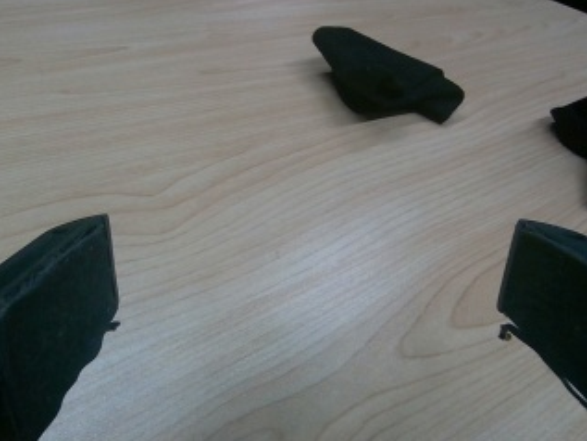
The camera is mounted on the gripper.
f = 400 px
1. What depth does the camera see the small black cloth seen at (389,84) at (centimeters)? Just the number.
24
